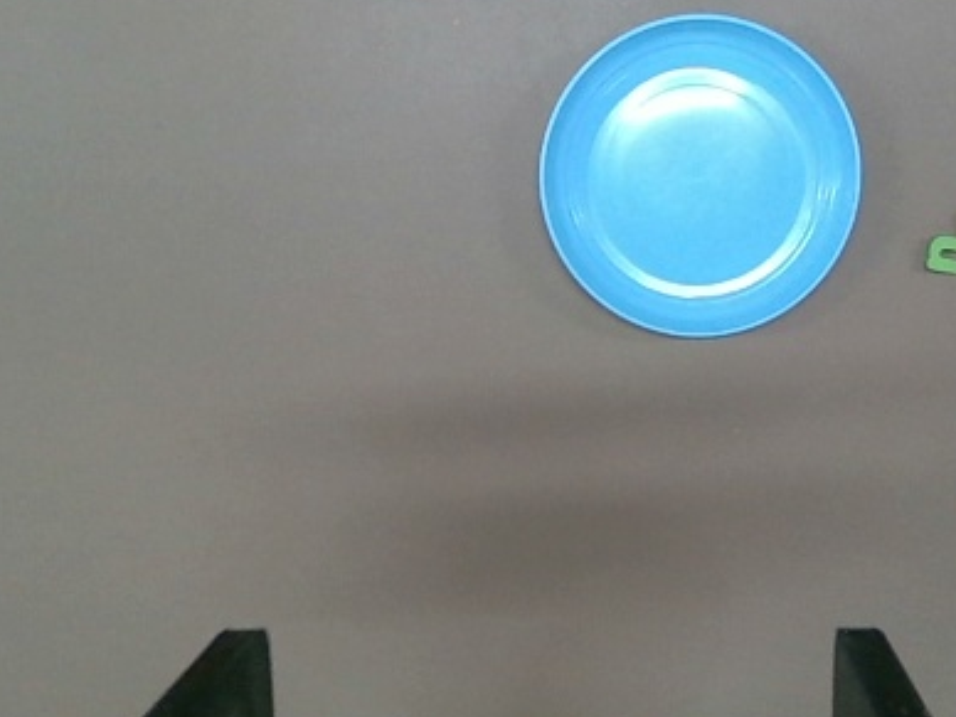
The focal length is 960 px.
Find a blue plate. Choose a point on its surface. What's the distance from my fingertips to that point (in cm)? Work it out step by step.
Where the fingertips would meet: pixel (556, 650), depth ≈ 16.4 cm
Blue plate: pixel (698, 178), depth ≈ 60.4 cm
Ahead = object depth − fingertip depth = 60.4 − 16.4 = 44.0 cm
Right of the fingertips ≈ 6.2 cm
Down from the fingertips ≈ -13.2 cm
Total distance = √(ahead² + right² + down²) = √(44.0² + 6.2² + (-13.2)²) = 46.4 cm
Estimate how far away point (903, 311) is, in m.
0.623
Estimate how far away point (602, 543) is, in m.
0.642
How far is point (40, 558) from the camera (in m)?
0.640
